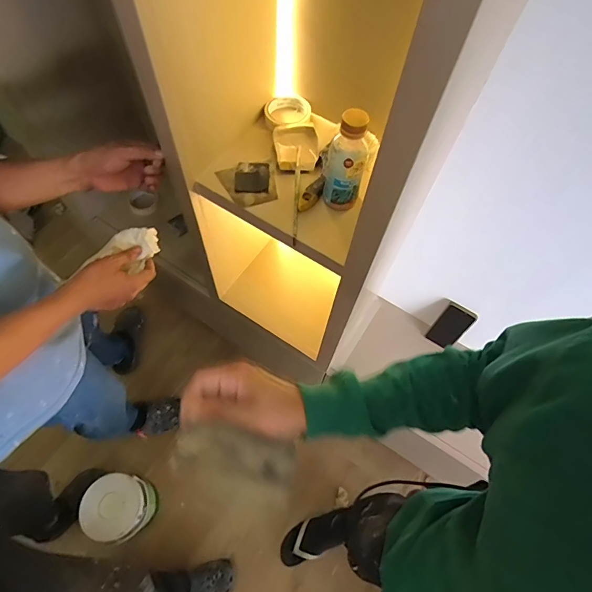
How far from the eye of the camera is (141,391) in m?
1.508

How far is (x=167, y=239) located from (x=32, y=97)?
46.8 centimetres

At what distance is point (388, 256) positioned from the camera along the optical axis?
1.004m

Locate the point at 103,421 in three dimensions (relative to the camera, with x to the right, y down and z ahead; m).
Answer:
(-0.475, 0.310, 0.956)

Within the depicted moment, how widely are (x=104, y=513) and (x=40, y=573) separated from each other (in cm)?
51.1

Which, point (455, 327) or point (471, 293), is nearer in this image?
point (471, 293)

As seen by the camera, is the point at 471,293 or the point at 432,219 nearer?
the point at 432,219

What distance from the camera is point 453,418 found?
0.447 meters

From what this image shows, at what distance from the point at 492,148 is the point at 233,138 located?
45.6 centimetres

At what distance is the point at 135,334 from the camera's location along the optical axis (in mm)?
1545

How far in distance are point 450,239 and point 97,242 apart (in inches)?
46.03

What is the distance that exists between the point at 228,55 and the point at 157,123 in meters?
0.178

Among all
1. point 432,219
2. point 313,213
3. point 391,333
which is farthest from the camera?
point 391,333

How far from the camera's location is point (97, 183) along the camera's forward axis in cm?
67.1

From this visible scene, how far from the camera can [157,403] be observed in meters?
1.397

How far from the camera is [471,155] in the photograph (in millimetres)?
636

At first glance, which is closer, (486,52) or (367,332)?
(486,52)

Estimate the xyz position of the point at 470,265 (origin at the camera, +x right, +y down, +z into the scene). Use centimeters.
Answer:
(39.9, -6.9, 88.4)

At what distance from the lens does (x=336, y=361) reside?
1.167 meters

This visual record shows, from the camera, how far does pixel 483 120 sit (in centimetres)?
55.6

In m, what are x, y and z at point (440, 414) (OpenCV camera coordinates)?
(0.166, 0.136, 0.444)

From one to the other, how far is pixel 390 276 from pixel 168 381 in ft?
3.254

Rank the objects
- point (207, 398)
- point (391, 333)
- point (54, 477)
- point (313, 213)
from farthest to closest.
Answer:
1. point (54, 477)
2. point (391, 333)
3. point (313, 213)
4. point (207, 398)
